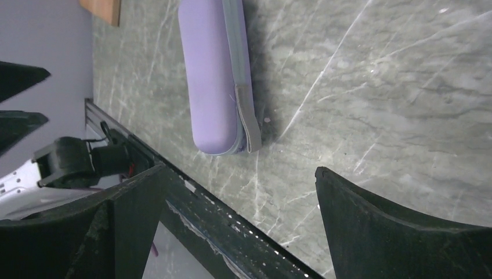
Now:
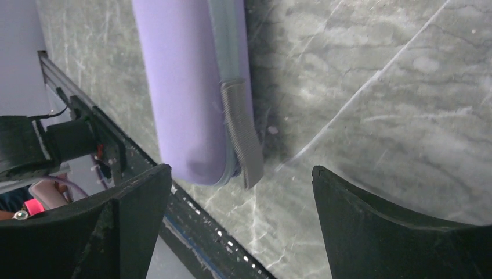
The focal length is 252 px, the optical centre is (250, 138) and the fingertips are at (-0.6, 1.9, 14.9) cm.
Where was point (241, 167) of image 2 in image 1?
[246, 139]
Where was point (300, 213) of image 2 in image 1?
[287, 176]
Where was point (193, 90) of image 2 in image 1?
[218, 88]
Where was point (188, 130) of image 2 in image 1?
[214, 113]
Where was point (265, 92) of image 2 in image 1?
[261, 96]
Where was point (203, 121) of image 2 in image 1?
[223, 106]
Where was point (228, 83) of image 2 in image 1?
[239, 85]
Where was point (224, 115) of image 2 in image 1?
[236, 103]
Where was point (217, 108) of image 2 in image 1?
[232, 98]
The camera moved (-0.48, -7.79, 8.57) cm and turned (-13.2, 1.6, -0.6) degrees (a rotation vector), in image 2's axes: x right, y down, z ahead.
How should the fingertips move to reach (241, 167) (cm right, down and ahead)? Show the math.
Match in image 1: (246, 139)
Lens distortion: small
With the camera's turn undone = (246, 139) rotated by (13.2, -1.6, 0.6) degrees = (239, 80)
Shift in y = 80 − 167 = -87 px
Pixels from centre = 80 − 138 = -58 px
Depth = (focal length × move down − pixels from centre × move ahead) / shift = (252 × (-7.79) − (-58) × 8.57) / (-87) = (-1963.08 − (-497.06)) / (-87) = -1466.02 / (-87) = 16.9 cm
Right of the camera = (x − centre x) × depth / focal length = (241 − 250) × 16.9 / 252 = -0.6 cm
Down from the camera = (y − centre y) × depth / focal length = (167 − 138) × 16.9 / 252 = 1.9 cm
Offset = (right, down, depth) − fingertips = (-0.6, 1.9, 16.9) − (-0.6, 1.9, 14.9) = (0.0, 0.0, 2.0) cm
If I closed now, would that point be between the fingertips? maybe
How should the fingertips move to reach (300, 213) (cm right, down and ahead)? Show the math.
Match in image 1: (287, 176)
Lens distortion: small
With the camera's turn undone = (287, 176) rotated by (13.2, -1.6, 0.6) degrees = (279, 118)
Shift in y = 118 − 213 = -95 px
Pixels from centre = 118 − 138 = -20 px
Depth = (focal length × move down − pixels from centre × move ahead) / shift = (252 × (-7.79) − (-20) × 8.57) / (-95) = (-1963.08 − (-171.4)) / (-95) = -1791.68 / (-95) = 18.9 cm
Right of the camera = (x − centre x) × depth / focal length = (300 − 250) × 18.9 / 252 = 3.7 cm
Down from the camera = (y − centre y) × depth / focal length = (213 − 138) × 18.9 / 252 = 5.6 cm
Offset = (right, down, depth) − fingertips = (3.7, 5.6, 18.9) − (-0.6, 1.9, 14.9) = (4.3, 3.7, 4.0) cm
If I closed now, would that point be between the fingertips? no
